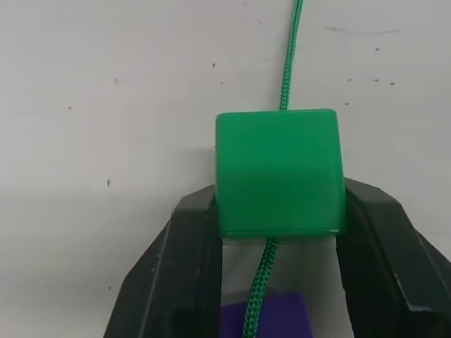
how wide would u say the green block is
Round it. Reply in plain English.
Measured across, the green block comes to 3 cm.
